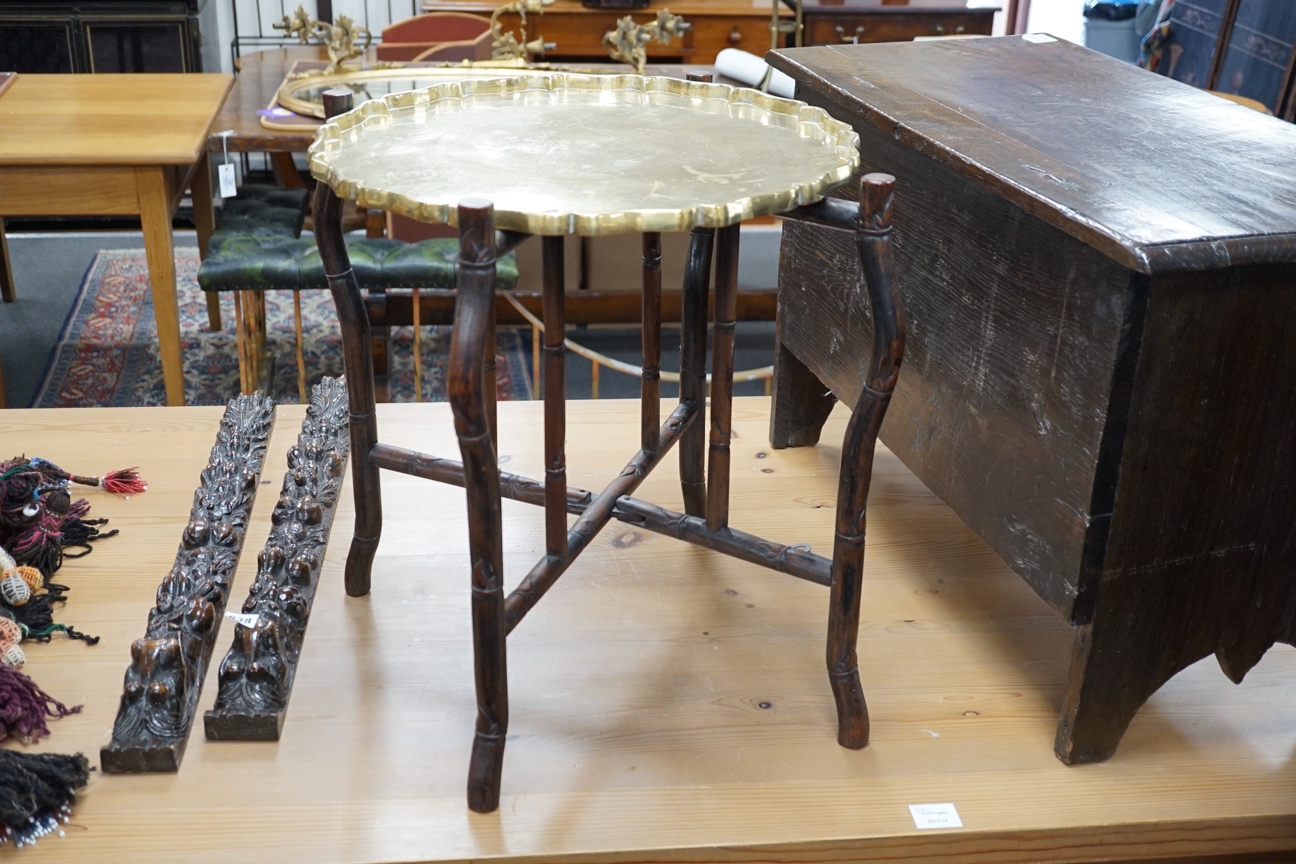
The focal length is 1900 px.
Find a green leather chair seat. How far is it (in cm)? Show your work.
Location: (308, 270)
Edge pixels: (204, 262), (514, 264)
Size in pixels = √((514 - 204)² + (264 - 262)²) = 310 px
Real size ≈ 57.4 cm
Depth = focal length × real size / size in pixels = 1900 × 57.4 / 310 = 351.8 cm
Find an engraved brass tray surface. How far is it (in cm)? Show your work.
Location: (586, 152)
Edge pixels: (310, 152), (858, 155)
Size in pixels = √((858 - 310)² + (155 - 152)²) = 548 px
Real size ≈ 56.3 cm
Depth = focal length × real size / size in pixels = 1900 × 56.3 / 548 = 195.2 cm
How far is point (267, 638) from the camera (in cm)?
204.7
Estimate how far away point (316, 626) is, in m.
2.163
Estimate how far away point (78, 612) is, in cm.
216.9
